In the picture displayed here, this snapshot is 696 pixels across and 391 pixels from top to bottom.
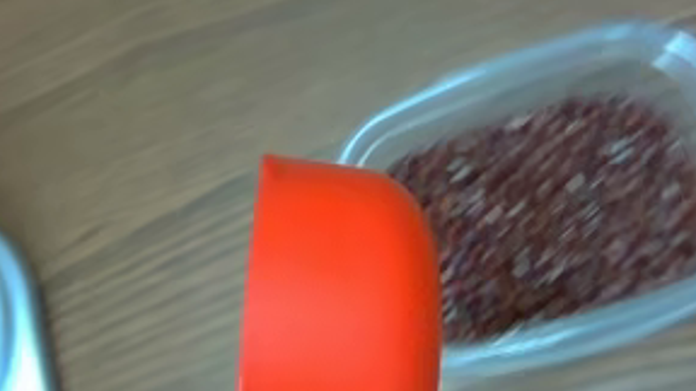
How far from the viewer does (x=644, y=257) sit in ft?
1.08

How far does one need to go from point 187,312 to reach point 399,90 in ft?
0.53

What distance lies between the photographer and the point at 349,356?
10.1cm

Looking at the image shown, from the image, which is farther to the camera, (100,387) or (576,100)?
(100,387)

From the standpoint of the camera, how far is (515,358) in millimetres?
304

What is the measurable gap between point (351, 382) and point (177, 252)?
1.083ft

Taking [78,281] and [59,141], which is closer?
[78,281]

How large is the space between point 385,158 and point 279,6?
0.14m

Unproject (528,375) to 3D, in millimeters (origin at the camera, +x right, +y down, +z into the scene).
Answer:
(81, 83, 367)

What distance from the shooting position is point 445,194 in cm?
35.3

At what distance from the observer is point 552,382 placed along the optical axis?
0.36 m

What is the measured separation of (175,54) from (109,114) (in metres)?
0.05

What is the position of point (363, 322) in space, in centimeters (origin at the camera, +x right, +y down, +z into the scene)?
(0.2, 1.7, 10.2)

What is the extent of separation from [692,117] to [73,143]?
0.32 meters

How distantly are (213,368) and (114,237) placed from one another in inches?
3.76

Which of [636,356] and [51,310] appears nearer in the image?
[636,356]

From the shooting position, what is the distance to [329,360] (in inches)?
3.94

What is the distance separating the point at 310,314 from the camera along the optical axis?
0.10 meters

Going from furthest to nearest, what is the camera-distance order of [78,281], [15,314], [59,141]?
1. [59,141]
2. [78,281]
3. [15,314]

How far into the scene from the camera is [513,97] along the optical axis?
35.0 centimetres

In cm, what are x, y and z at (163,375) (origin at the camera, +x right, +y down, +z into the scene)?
(-9.8, 9.5, 40.0)

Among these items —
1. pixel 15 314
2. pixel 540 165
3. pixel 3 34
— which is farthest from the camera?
pixel 3 34

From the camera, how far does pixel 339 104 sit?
423mm
